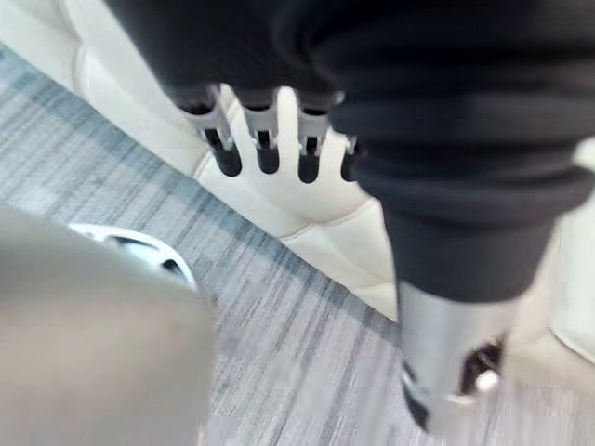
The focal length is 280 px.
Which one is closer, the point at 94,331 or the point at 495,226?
the point at 495,226

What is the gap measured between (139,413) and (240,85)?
163 millimetres

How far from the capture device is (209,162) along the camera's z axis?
1.409 feet

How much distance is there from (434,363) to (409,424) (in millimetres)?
848

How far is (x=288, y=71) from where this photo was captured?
63 mm

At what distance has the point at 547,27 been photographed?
0.103 feet

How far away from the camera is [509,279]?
0.057 meters

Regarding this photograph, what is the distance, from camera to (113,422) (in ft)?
0.429

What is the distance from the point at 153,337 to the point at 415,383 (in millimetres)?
133

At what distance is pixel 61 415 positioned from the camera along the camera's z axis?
11.3 cm

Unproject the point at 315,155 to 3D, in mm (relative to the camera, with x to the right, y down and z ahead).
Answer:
(6, -43, 159)

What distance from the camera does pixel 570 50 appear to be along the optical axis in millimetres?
32

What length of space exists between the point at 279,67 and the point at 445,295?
0.066 meters

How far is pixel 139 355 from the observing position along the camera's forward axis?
0.474 ft

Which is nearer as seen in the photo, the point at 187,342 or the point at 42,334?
the point at 42,334

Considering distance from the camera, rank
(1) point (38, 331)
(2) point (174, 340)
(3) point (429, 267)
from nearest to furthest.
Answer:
(3) point (429, 267)
(1) point (38, 331)
(2) point (174, 340)

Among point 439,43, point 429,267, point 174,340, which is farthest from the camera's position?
point 174,340

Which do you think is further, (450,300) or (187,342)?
(187,342)

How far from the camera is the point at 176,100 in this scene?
9.1 cm

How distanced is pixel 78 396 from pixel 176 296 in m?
0.064

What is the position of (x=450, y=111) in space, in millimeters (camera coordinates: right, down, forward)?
(23, -19, 45)

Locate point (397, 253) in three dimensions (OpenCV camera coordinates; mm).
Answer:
(23, 5, 68)
